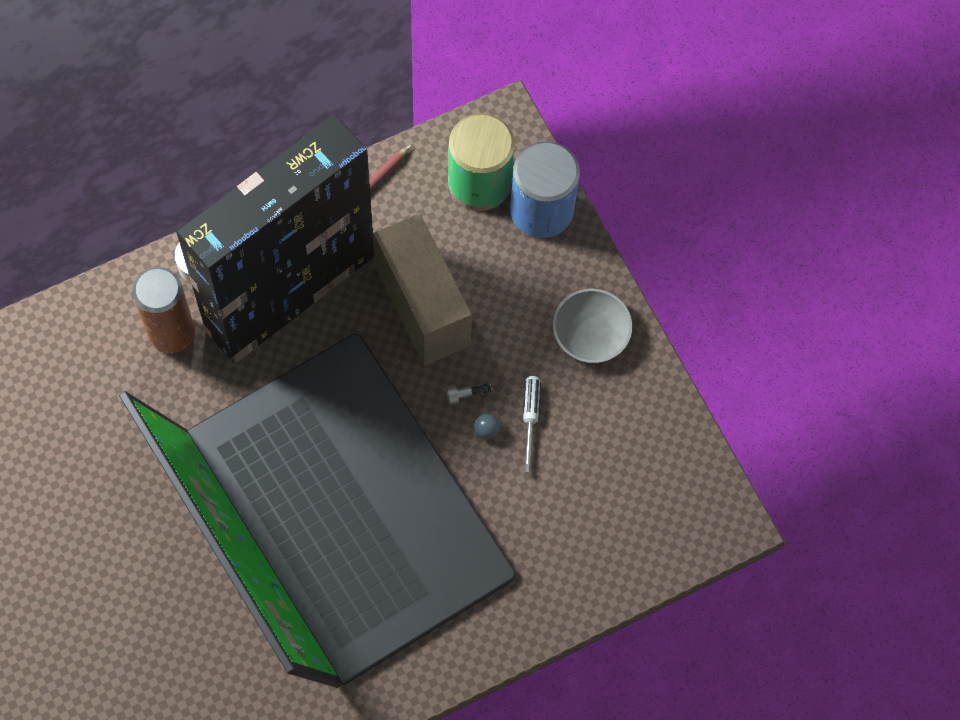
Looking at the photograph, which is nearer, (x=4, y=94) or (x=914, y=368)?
(x=4, y=94)

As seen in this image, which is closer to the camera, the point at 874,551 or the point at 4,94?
the point at 4,94

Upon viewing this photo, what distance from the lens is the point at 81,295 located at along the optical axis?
2.314 m

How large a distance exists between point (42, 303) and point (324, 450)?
0.371 meters

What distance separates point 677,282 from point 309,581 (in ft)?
4.030

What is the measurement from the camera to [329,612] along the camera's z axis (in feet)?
7.158

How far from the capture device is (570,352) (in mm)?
2285

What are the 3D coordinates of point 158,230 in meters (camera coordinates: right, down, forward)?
(-0.490, -0.197, 3.094)

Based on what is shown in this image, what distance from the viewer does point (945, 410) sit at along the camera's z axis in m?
3.189

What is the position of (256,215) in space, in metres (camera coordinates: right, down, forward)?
(-0.225, -0.146, 2.046)

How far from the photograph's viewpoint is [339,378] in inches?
89.51

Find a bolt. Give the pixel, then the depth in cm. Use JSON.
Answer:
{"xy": [465, 392], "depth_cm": 226.6}

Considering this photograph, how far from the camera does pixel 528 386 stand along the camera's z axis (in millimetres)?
2271

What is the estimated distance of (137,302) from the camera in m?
2.172

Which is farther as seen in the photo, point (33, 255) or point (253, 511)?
point (33, 255)

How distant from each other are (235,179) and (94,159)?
1.009 feet

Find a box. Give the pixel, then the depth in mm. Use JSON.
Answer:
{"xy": [281, 238], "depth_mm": 2098}

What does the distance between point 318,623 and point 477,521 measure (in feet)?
0.673

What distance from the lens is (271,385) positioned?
7.444ft
